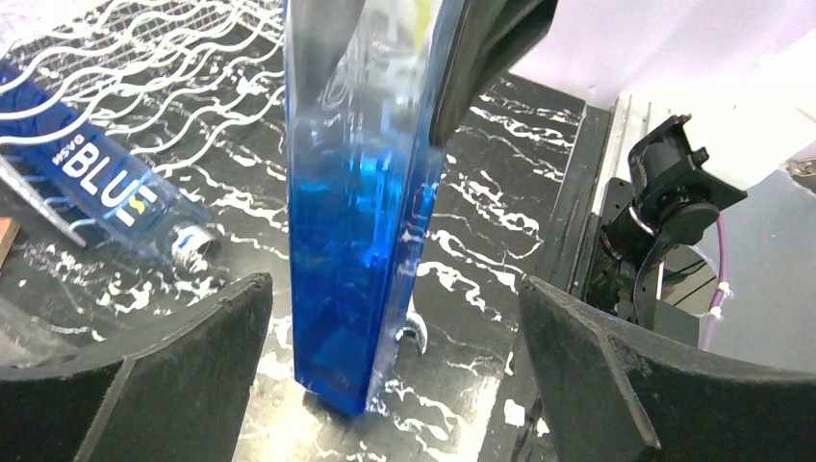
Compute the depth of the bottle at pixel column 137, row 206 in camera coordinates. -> 331 millimetres
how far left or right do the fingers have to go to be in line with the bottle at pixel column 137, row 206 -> left: 209 millimetres
